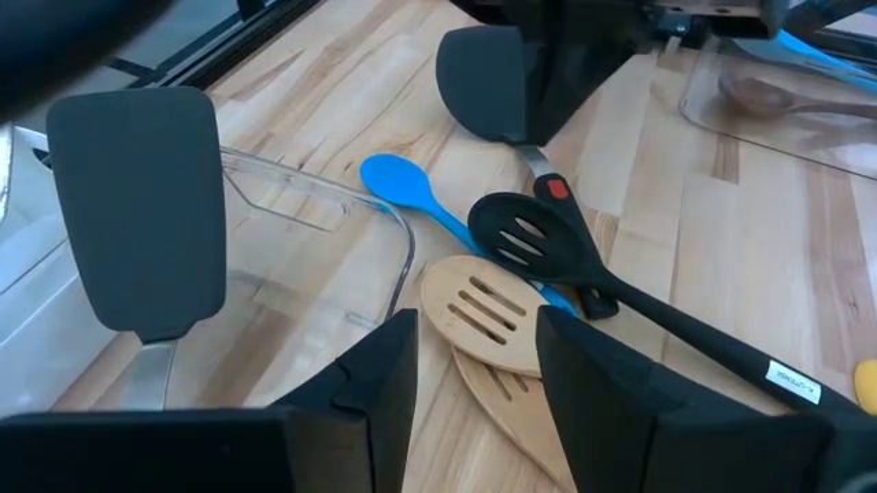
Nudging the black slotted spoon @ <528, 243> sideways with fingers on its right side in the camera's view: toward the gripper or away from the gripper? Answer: toward the gripper
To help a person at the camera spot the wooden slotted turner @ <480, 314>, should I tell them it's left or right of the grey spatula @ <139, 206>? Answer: right
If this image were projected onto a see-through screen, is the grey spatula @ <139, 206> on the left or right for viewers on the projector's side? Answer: left
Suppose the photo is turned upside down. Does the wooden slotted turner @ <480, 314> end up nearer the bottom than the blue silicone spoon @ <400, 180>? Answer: no
